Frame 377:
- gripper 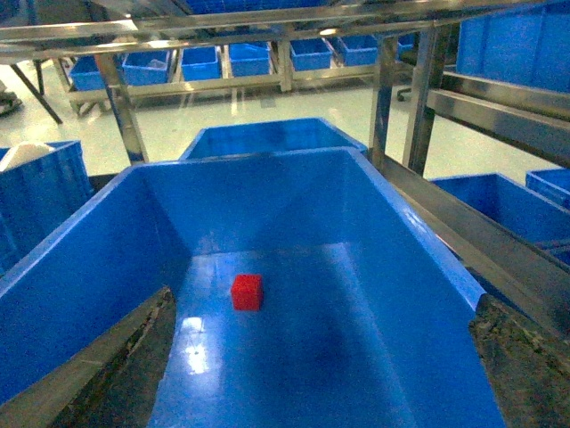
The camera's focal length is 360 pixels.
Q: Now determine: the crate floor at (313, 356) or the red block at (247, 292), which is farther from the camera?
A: red block
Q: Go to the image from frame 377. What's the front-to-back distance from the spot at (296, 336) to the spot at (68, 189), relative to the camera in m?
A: 0.397
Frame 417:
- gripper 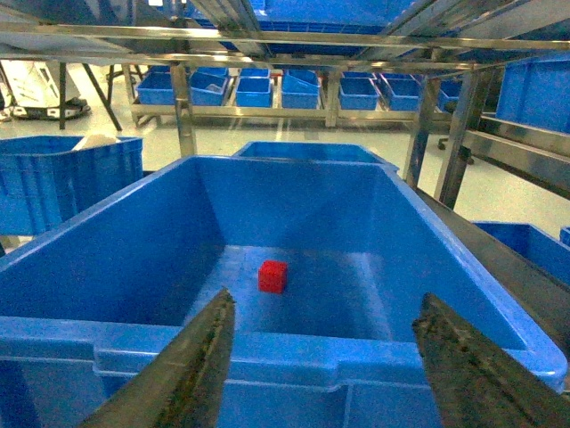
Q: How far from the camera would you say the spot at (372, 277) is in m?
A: 0.587
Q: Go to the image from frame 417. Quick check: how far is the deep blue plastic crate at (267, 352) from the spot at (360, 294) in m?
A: 0.387
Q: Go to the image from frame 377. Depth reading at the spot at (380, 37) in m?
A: 0.849
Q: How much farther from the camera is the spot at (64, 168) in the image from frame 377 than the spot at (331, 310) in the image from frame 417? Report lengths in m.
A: 0.328
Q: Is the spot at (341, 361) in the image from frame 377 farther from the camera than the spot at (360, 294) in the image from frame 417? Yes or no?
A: No
